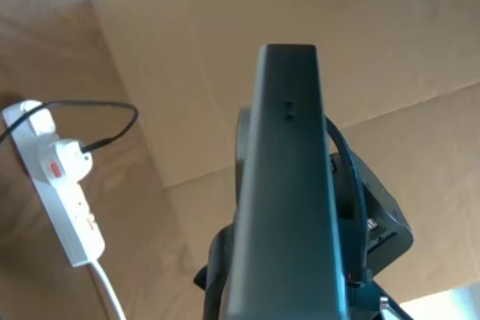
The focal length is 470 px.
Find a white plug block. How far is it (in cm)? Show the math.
Location: (42, 149)
Edges: (35, 113), (101, 254)
Apparent size = √((101 - 35)² + (254 - 113)²) = 156 px
Real size ≈ 18.8 cm
Depth = focal length × real size / apparent size = 470 × 18.8 / 156 = 56.6 cm
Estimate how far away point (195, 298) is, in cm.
96.6
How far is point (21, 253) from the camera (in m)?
0.492
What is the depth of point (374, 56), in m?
0.915
